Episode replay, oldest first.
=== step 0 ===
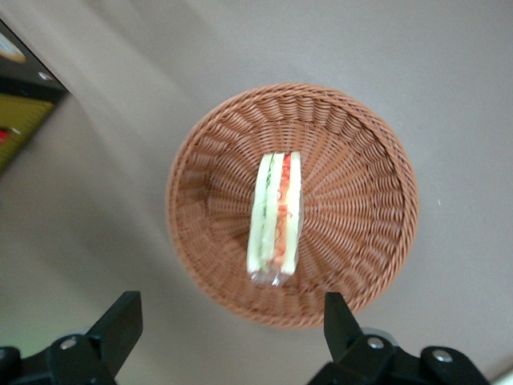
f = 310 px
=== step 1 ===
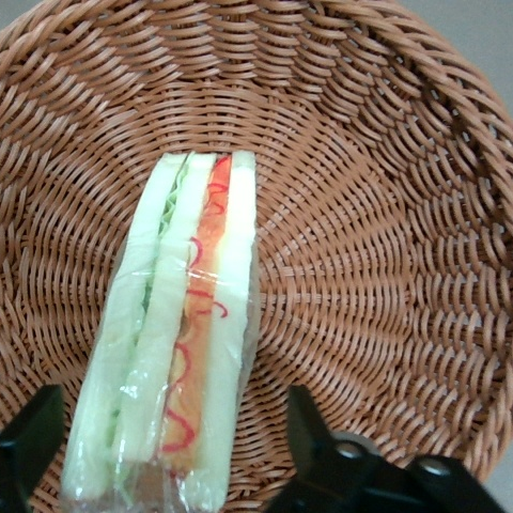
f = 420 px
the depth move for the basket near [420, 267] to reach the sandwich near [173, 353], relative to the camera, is closer
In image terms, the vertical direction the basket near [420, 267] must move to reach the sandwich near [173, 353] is down.
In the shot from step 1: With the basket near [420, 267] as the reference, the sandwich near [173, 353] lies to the left in the picture.
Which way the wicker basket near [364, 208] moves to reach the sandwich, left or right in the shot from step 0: left.
